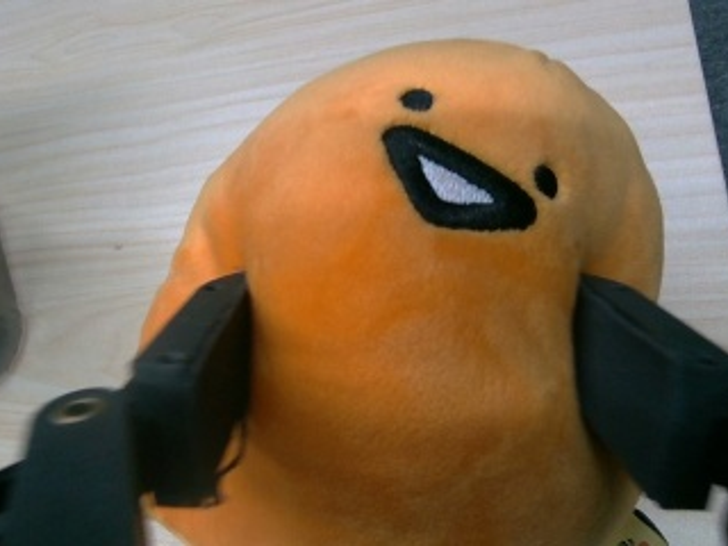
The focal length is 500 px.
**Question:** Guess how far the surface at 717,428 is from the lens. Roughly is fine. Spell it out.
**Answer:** Six centimetres

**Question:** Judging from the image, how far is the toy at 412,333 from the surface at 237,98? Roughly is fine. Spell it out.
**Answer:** Twenty-one centimetres

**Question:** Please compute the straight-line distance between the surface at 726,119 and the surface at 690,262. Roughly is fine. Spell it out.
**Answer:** Eighty-seven centimetres

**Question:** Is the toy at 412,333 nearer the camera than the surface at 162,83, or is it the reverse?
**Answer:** The toy at 412,333

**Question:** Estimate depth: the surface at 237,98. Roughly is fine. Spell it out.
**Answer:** Twenty-four centimetres

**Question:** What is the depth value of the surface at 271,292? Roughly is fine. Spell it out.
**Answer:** Eight centimetres

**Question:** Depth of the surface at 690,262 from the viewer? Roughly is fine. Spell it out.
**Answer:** Sixteen centimetres

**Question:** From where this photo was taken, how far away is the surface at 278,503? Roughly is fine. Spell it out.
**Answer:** Eight centimetres

